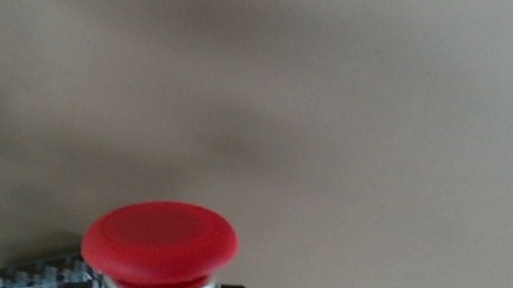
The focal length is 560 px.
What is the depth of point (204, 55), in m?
0.261
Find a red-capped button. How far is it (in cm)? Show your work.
Pixel: (159, 250)
Opposite edges: (82, 250), (235, 250)
Span in pixels = 235 − 82 = 153 px
Physical span ≈ 3.8 cm
Distance = focal length × physical span ÷ span in pixels = 560 × 3.8 ÷ 153 = 13.9 cm
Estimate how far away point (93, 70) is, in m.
0.265
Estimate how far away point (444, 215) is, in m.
0.291
